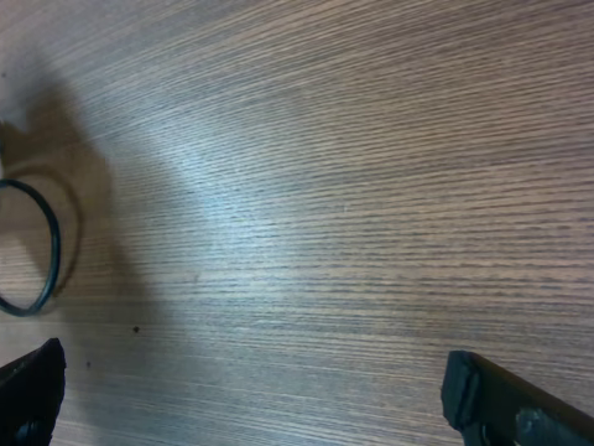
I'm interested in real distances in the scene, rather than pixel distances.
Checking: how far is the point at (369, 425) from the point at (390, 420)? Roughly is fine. Just about 1 centimeter.
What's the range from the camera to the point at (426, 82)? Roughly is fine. The point at (426, 82) sits about 18 centimeters away.
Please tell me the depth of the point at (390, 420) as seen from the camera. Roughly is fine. Maybe 18 centimeters.
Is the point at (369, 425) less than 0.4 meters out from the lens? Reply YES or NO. YES
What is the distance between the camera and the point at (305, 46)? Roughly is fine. It's 20 centimeters away.
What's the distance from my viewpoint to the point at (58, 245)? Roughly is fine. It's roughly 26 centimeters from the lens.
